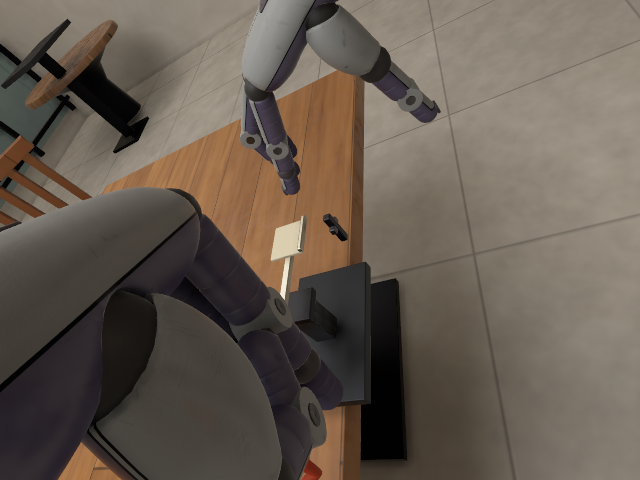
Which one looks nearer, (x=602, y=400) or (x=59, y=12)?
(x=602, y=400)

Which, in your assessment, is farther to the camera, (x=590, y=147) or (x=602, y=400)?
(x=590, y=147)

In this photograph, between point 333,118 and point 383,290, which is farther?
point 383,290

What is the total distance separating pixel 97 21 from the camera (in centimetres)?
472.5

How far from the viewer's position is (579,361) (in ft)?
3.802

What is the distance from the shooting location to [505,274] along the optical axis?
55.45 inches

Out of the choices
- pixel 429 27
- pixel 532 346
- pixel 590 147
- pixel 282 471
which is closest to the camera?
pixel 282 471

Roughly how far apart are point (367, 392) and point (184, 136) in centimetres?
342.4

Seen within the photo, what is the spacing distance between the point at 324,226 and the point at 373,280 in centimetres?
91.6

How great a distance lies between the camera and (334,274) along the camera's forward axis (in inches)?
27.62

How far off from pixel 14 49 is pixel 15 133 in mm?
1134

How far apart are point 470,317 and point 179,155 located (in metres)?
1.095

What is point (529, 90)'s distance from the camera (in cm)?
180.7

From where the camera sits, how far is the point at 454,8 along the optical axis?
2472 millimetres

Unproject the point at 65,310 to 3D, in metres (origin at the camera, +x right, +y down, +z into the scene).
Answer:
(-0.039, 0.011, 0.065)

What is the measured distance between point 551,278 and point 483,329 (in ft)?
0.868

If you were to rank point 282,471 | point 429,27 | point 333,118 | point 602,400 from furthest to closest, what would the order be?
point 429,27, point 602,400, point 333,118, point 282,471

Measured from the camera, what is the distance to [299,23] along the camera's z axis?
25.6 centimetres

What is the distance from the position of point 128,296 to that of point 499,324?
55.49 inches

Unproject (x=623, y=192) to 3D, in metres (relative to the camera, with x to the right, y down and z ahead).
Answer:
(0.978, -0.153, 1.353)

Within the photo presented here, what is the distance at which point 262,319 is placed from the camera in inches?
5.88

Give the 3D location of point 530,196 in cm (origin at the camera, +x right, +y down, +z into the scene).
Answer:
(76.3, -15.8, 152.1)

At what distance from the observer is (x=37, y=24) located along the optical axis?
4.802 metres
